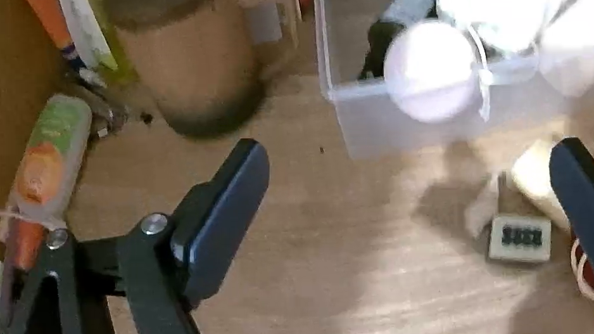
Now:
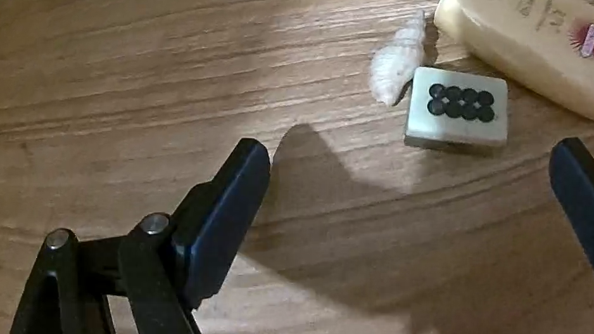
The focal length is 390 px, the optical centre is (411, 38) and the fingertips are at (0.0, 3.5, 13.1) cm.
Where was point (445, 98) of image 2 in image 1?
[512, 234]
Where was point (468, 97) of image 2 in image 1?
[526, 233]
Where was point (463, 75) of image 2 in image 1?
[523, 219]
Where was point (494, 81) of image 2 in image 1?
[543, 221]
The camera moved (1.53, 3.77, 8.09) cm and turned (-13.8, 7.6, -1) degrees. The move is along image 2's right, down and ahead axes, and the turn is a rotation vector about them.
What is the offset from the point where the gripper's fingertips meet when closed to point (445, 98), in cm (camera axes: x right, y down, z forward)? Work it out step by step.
Match in image 1: (512, 234)
Lens distortion: too large to triangulate
Depth: about 13.0 cm
Right of the camera = (x - centre x) * depth / focal length = (445 - 411) * 13.0 / 390 = 1.1 cm
Down from the camera = (y - centre y) * depth / focal length = (98 - 38) * 13.0 / 390 = 2.0 cm
From the fingertips = (right, down, depth) - fingertips = (1.1, 2.0, 13.0) - (0.0, 3.5, 13.1) = (1.1, -1.5, -0.1) cm
Is that point where the fingertips would close? maybe
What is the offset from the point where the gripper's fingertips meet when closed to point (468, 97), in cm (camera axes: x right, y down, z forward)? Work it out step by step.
Match in image 1: (526, 233)
Lens distortion: too large to triangulate
Depth: about 13.1 cm
Right of the camera = (x - centre x) * depth / focal length = (468 - 411) * 13.1 / 390 = 1.9 cm
Down from the camera = (y - centre y) * depth / focal length = (97 - 38) * 13.1 / 390 = 2.0 cm
From the fingertips = (right, down, depth) - fingertips = (1.9, 2.0, 13.1) - (0.0, 3.5, 13.1) = (1.9, -1.5, 0.0) cm
Is that point where the fingertips would close? maybe
